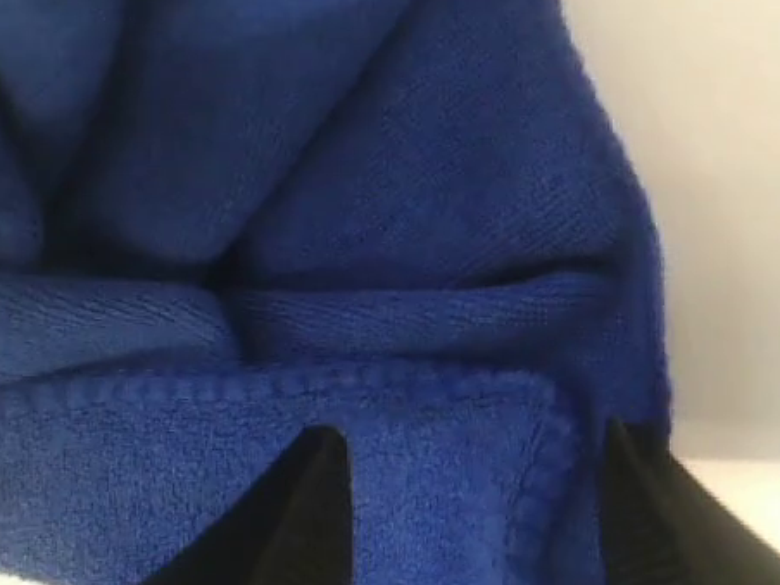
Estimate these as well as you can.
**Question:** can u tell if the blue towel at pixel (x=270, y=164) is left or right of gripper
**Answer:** Left.

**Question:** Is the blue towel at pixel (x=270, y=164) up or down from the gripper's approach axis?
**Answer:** Up.

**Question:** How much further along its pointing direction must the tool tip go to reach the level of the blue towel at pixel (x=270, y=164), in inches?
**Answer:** Approx. 1.6 inches.

